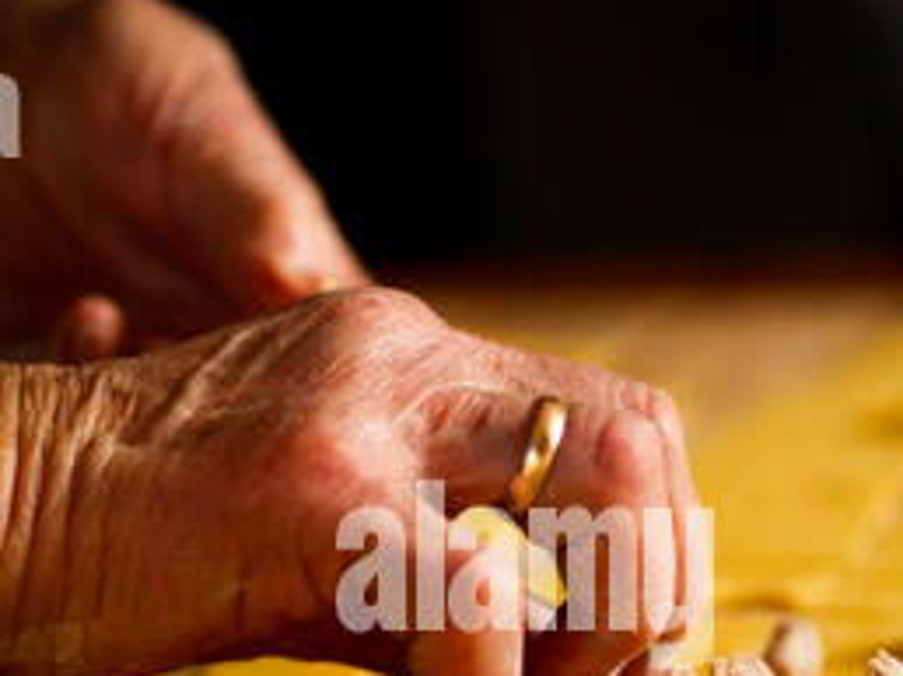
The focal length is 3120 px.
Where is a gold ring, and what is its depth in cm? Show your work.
Position in the image: (537, 457)
Opposite edges: (516, 516), (558, 401)
Size in the image = sqrt((558 - 516)^2 + (516 - 401)^2) = 122 px
Real size: about 1.8 cm
Distance from the camera = focal length * real size / size in the image = 3120 * 1.8 / 122 = 46.0 cm
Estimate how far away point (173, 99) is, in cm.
59.6
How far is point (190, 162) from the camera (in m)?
0.590
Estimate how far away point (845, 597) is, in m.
0.567
